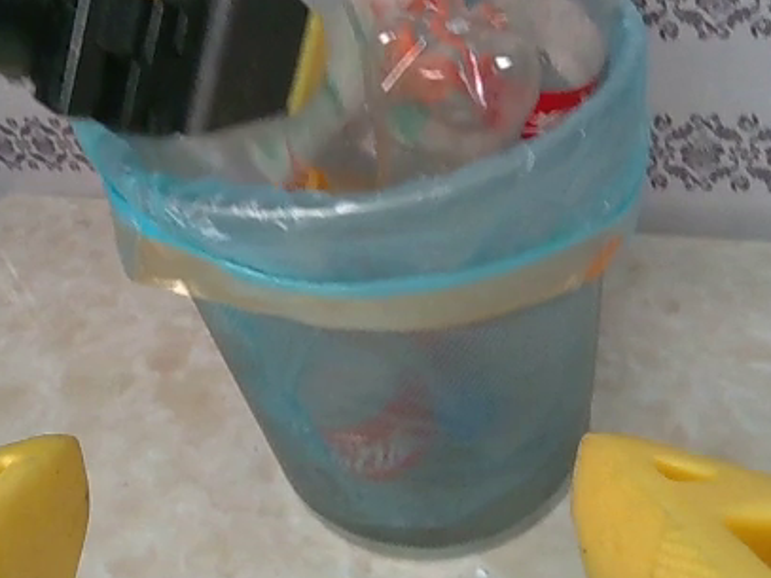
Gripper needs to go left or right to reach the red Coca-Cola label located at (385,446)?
right
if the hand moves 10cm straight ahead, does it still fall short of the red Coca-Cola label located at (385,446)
Yes.
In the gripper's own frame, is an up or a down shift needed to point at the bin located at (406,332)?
down
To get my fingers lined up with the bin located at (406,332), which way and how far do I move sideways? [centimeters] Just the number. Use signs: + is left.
-3.3
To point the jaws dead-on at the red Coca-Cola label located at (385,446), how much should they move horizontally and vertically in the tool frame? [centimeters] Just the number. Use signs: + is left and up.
[-3.0, -19.8]
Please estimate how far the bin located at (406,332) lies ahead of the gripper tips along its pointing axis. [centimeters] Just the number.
17.5
